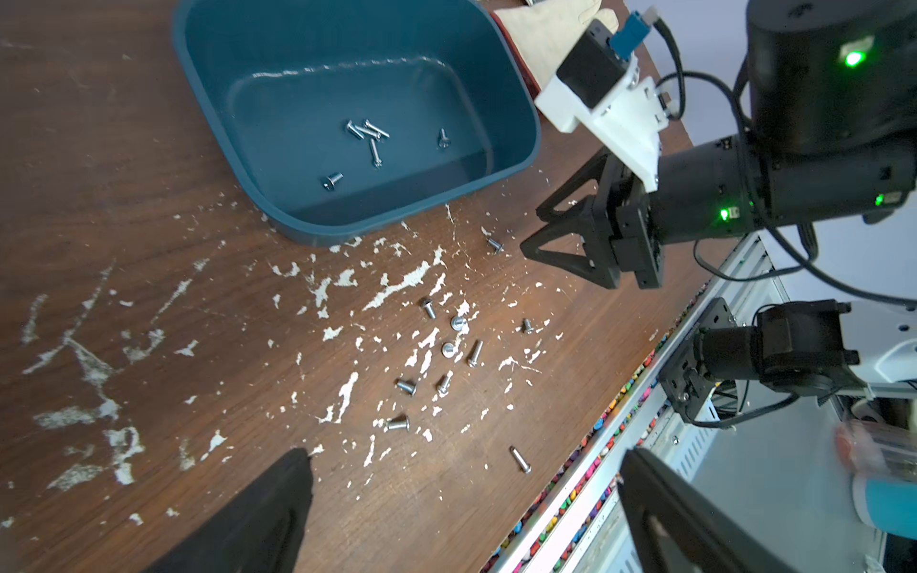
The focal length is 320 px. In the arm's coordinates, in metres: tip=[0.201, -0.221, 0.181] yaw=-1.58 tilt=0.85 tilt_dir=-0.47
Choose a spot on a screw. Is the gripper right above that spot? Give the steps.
Screw: pixel (520, 460)
Going straight down, the gripper lands at: (359, 412)
Error right in the image ≈ 0.144 m
Error up in the image ≈ -0.043 m
Image right, in the arm's axes = (cos(yaw), sin(yaw)) = (cos(-1.58), sin(-1.58)) = (-0.009, -1.000)
Image up, in the arm's axes = (-sin(yaw), cos(yaw)) = (1.000, -0.009)
Move = error right × image right + error up × image up = 0.144 × (-0.009, -1.000) + (-0.043) × (1.000, -0.009) = (-0.044, -0.144) m
Target = tip + move = (0.201, -0.221) + (-0.044, -0.144) = (0.157, -0.365) m
Length of the move = √((-0.044)² + (-0.144)²) = 0.151 m
Lined up (within 0.02 m)? 0.151 ≥ 0.02, so no
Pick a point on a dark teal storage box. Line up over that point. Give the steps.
Dark teal storage box: pixel (291, 66)
Going straight down, the gripper lands at: (359, 412)
Error right in the image ≈ -0.077 m
Error up in the image ≈ 0.251 m
Image right, in the arm's axes = (cos(yaw), sin(yaw)) = (cos(-1.58), sin(-1.58)) = (-0.009, -1.000)
Image up, in the arm's axes = (-sin(yaw), cos(yaw)) = (1.000, -0.009)
Move = error right × image right + error up × image up = -0.077 × (-0.009, -1.000) + 0.251 × (1.000, -0.009) = (0.252, 0.075) m
Target = tip + move = (0.201, -0.221) + (0.252, 0.075) = (0.453, -0.146) m
Length of the move = √(0.252² + 0.075²) = 0.263 m
Lined up already (within 0.02 m)? 0.263 ≥ 0.02, so no
